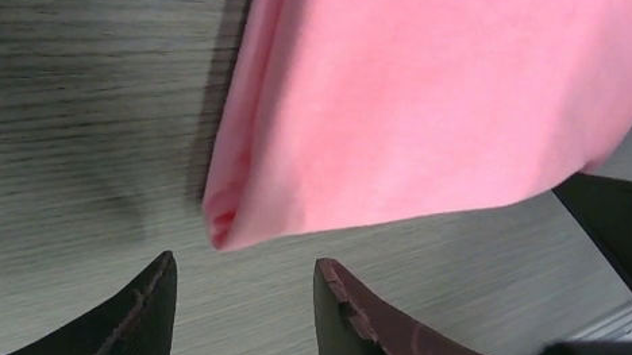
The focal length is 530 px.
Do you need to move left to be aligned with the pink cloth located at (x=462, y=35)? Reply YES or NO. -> NO
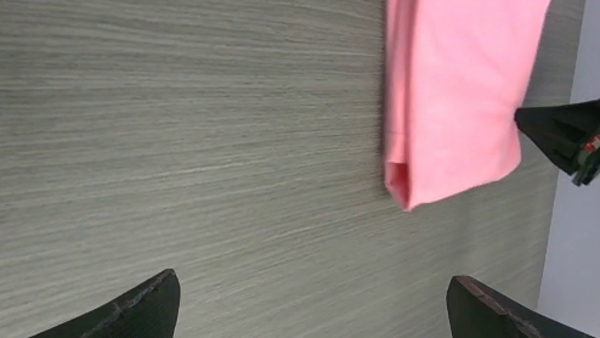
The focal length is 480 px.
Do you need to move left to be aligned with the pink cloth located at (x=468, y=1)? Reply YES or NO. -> NO
